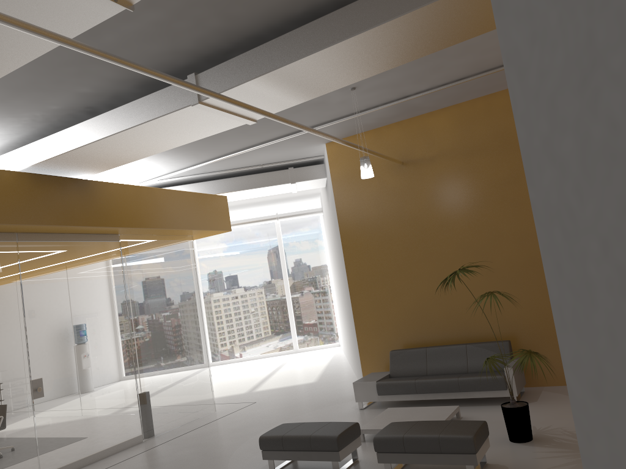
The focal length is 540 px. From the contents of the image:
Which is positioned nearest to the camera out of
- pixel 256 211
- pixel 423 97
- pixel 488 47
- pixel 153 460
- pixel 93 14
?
pixel 93 14

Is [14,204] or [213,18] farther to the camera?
[14,204]

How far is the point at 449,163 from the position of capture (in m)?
8.72

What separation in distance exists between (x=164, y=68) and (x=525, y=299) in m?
5.98

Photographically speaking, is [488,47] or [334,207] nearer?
[488,47]

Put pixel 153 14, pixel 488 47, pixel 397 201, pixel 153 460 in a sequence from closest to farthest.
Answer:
pixel 153 14 < pixel 488 47 < pixel 153 460 < pixel 397 201

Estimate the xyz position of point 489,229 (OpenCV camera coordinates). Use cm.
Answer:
(273, -7, 840)

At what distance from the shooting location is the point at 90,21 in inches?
156

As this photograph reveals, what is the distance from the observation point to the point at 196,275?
10.2m

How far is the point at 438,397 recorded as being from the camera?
25.3 ft

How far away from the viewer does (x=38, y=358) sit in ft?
23.7

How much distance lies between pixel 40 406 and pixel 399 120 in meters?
6.83

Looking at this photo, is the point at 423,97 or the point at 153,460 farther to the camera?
the point at 423,97

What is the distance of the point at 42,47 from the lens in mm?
4221

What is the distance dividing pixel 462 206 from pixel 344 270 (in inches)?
98.7

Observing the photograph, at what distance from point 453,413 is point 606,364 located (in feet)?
19.5

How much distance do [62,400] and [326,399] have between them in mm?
4278

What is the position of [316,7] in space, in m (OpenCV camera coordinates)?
(0.04, -2.11, 5.03)

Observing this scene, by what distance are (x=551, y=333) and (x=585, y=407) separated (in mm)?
7170

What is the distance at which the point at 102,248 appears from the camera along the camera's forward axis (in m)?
8.44

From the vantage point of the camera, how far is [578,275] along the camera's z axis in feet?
4.42

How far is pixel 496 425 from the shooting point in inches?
254

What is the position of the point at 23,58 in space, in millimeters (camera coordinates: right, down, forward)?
(-2320, -1414, 4346)
